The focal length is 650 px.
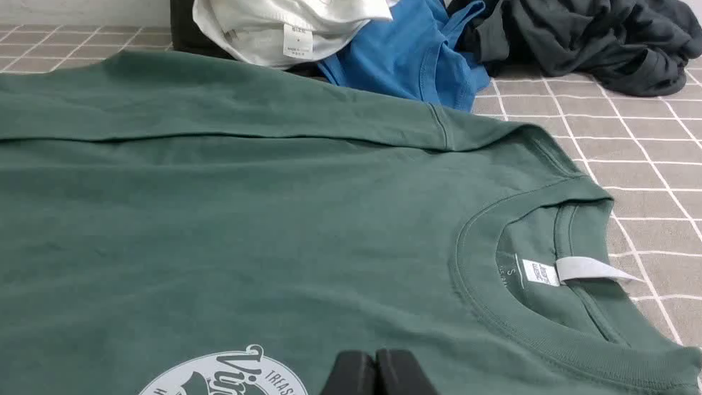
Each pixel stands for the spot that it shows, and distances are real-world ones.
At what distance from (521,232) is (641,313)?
0.294 feet

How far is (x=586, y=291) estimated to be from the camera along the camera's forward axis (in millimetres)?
362

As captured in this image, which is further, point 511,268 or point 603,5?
point 603,5

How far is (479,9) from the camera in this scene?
0.590 m

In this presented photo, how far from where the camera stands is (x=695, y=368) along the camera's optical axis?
1.014 feet

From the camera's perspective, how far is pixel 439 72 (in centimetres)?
55.6

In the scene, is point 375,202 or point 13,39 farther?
point 13,39

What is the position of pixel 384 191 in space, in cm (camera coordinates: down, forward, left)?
(-0.4, 45.2, -2.4)

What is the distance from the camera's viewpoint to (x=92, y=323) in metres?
0.338

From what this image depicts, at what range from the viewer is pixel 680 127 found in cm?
53.2

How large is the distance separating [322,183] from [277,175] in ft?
0.109

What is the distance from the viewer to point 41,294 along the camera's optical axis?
14.02 inches

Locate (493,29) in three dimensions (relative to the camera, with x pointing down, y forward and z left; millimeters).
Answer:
(-147, 577, -125)

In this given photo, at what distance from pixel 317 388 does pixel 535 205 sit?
212 millimetres

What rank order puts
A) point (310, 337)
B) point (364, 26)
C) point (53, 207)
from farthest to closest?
point (364, 26) > point (53, 207) > point (310, 337)

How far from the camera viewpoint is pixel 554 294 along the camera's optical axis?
1.179 ft

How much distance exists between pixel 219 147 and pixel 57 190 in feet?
0.382

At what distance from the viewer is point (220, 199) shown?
437 mm

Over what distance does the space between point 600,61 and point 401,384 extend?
1.908 ft

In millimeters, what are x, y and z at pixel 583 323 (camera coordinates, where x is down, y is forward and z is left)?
(67, 340, -123)

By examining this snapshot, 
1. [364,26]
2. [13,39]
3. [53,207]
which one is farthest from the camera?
[13,39]

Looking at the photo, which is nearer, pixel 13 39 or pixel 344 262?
pixel 344 262

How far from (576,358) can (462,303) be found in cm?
6.6
